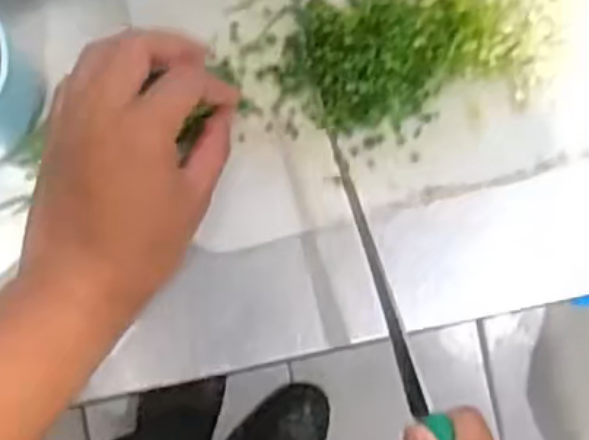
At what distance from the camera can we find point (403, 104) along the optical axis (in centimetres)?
55.7

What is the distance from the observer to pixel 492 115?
56.4 cm

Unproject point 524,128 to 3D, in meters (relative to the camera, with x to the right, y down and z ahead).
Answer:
(0.142, -0.057, 0.567)

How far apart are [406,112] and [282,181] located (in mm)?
86

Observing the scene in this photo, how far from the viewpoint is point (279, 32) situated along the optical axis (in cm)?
55.3

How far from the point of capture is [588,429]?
138.5cm

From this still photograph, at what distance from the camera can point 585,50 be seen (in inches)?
22.46

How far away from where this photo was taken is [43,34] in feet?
1.776

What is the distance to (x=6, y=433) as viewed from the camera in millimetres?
409

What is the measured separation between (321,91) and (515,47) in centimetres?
12.4

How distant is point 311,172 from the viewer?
54.9 cm

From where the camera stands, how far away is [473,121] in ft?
1.850

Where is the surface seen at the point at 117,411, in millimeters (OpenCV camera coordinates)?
(-256, 278, 1380)

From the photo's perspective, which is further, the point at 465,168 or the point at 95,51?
the point at 465,168

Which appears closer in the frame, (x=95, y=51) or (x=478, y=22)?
(x=95, y=51)

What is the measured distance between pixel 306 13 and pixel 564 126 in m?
0.175

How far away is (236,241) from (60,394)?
5.99 inches

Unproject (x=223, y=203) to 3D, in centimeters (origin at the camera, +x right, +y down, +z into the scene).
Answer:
(-4.1, -1.0, 55.2)

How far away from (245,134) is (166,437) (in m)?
0.843

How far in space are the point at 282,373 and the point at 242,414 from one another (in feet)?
0.262
